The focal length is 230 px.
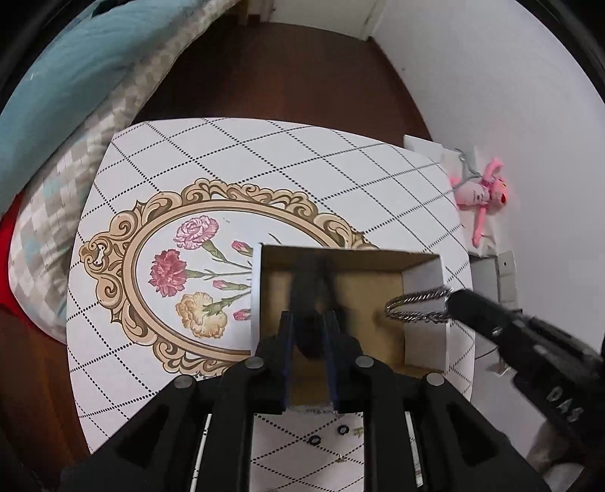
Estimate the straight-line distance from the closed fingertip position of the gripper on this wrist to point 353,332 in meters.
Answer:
0.126

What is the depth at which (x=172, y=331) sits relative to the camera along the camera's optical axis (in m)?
0.195

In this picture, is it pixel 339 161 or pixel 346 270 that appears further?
pixel 339 161

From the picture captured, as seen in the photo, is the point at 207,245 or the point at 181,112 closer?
the point at 207,245

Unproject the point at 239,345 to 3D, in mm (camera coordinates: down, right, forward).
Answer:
(86, -63, 208)

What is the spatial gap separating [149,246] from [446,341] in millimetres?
315

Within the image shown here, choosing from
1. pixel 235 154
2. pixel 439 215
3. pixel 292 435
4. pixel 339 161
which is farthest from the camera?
pixel 439 215

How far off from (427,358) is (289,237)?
19.8 centimetres

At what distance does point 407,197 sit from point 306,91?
3.184ft

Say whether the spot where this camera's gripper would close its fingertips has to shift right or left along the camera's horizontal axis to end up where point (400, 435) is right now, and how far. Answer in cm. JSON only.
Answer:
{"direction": "right", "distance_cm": 2.6}

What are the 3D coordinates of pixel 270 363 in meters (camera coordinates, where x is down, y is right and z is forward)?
(0.041, -0.013, 0.082)

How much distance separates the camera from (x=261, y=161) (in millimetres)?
263

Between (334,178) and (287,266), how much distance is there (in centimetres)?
13.3

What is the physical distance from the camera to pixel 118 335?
17.7 cm

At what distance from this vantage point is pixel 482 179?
1.948 feet

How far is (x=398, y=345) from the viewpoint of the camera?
0.795 ft

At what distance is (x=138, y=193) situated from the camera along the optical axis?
0.218 meters

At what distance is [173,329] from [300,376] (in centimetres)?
13.4

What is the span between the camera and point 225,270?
8.80 inches

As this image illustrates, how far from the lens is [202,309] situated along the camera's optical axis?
0.684 feet

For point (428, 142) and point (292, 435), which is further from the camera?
point (428, 142)

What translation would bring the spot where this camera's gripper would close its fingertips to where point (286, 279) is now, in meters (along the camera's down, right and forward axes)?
(-0.012, -0.018, 0.103)

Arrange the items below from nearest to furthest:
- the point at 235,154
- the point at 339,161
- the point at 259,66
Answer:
the point at 235,154 < the point at 339,161 < the point at 259,66

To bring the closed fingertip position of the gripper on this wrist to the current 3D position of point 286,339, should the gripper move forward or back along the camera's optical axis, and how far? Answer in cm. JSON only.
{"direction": "back", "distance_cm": 3.5}

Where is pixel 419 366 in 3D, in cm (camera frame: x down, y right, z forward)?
(12.0, 12.6, 21.1)

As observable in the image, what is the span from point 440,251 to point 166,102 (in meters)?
1.165

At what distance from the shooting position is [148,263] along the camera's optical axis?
0.205m
